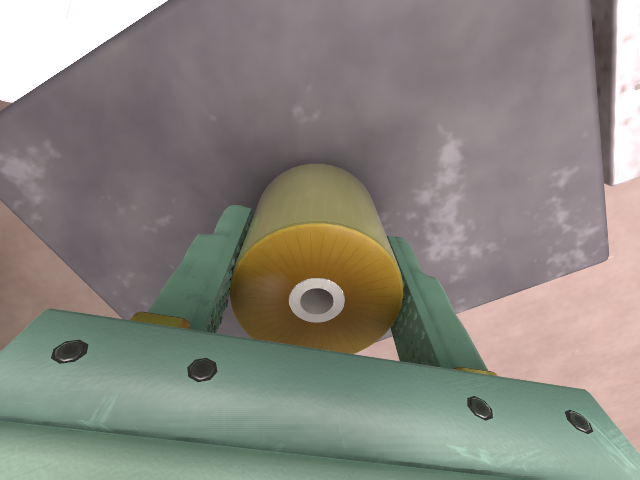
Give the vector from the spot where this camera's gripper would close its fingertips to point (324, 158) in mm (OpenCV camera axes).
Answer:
(4, -39, 9)

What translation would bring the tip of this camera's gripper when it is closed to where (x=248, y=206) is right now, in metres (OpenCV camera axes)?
(-0.035, -0.018, 0.020)

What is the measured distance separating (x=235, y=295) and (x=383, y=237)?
5.4 cm

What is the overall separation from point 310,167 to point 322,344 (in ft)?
0.25

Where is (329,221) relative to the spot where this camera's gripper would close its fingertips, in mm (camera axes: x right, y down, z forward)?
(5, -6, -50)

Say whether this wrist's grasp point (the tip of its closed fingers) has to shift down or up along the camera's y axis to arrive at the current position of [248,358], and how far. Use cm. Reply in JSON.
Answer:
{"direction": "down", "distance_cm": 2.1}

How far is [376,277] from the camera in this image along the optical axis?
111 millimetres

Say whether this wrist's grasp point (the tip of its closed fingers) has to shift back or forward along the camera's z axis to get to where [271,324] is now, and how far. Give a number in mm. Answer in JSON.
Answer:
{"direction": "back", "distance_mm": 32}

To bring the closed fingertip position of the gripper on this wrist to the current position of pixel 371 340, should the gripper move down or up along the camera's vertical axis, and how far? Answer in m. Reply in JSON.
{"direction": "down", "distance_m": 0.037}

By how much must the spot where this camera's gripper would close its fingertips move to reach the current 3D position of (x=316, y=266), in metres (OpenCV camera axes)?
(0.000, 0.008, -0.044)

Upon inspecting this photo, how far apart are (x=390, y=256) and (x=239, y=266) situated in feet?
0.16

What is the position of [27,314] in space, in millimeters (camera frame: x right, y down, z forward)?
(-391, 100, 450)

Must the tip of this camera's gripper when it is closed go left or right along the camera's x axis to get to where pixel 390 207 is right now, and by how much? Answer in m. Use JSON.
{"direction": "right", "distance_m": 0.038}

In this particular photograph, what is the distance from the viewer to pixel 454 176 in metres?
0.17

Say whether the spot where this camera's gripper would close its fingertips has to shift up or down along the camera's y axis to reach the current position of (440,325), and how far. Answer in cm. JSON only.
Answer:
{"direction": "down", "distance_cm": 2.5}

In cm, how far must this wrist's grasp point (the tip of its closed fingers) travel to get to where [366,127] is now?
5.7

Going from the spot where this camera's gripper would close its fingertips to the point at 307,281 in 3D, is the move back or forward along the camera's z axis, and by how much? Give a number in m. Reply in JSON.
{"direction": "back", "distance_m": 0.041}

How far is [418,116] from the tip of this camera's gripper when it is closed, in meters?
0.07

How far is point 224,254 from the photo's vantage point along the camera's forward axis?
0.11 m

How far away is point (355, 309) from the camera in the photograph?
4.65 inches
